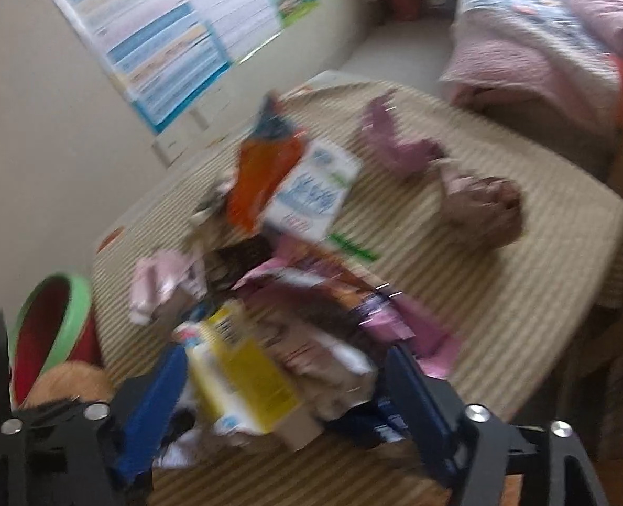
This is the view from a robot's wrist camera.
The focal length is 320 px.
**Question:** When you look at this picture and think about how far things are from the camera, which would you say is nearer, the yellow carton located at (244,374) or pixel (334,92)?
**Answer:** That's the yellow carton located at (244,374).

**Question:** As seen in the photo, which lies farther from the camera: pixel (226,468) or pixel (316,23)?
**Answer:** Pixel (316,23), by depth.

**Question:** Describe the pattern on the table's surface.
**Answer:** It has narrow tan and beige stripes or ridges.

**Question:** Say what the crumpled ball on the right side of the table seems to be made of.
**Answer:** It looks like crumpled paper or thin plastic wrapping.

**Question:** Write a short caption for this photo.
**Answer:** Gripper over a table of crumpled wrappers

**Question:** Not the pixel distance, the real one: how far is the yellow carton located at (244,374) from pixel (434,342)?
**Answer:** Roughly 13.5 centimeters in a straight line.

